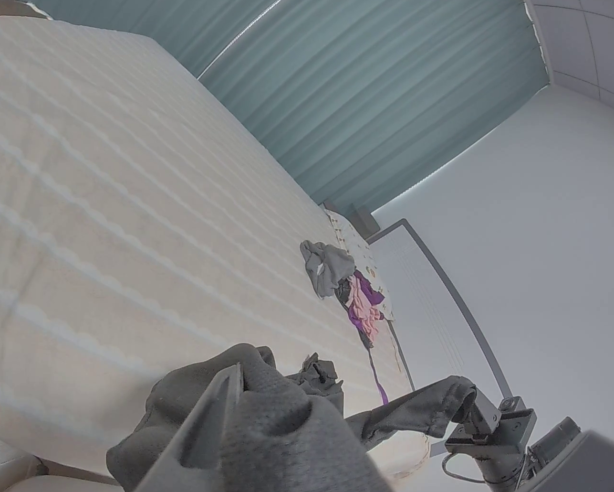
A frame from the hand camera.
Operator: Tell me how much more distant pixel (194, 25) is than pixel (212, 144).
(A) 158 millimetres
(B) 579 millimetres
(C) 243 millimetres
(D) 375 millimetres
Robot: (D) 375 millimetres
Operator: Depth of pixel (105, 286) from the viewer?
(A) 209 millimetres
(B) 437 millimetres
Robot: (A) 209 millimetres
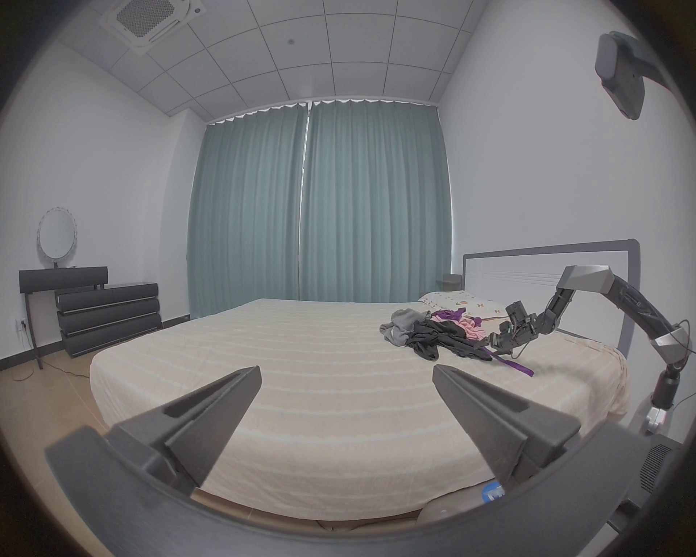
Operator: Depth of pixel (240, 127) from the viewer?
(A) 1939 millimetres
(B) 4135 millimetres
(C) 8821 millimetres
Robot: (A) 1939 millimetres
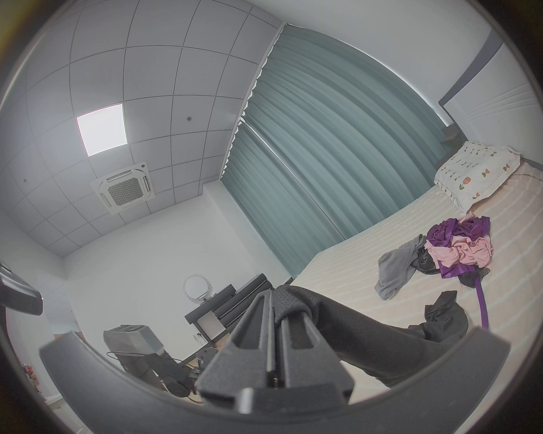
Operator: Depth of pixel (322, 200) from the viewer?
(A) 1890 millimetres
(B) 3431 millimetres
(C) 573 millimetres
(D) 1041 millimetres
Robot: (A) 1890 millimetres
